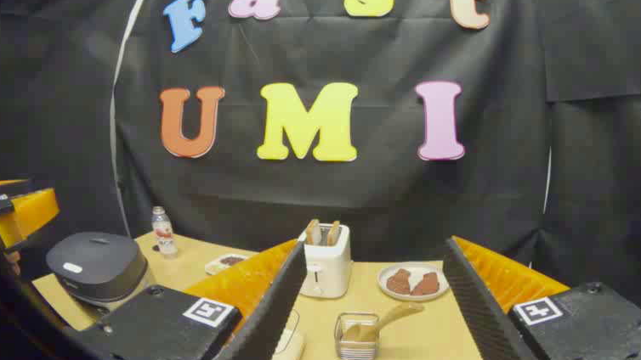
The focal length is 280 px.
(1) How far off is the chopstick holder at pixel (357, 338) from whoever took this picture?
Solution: 0.414 metres, roughly.
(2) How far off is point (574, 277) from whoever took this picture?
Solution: 0.588 metres, roughly.
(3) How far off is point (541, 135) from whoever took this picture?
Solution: 0.757 metres, roughly.
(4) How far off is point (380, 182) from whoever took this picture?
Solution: 0.902 metres, roughly.
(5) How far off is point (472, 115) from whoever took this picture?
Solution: 0.804 metres, roughly.
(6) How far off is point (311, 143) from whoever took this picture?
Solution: 0.935 metres, roughly.
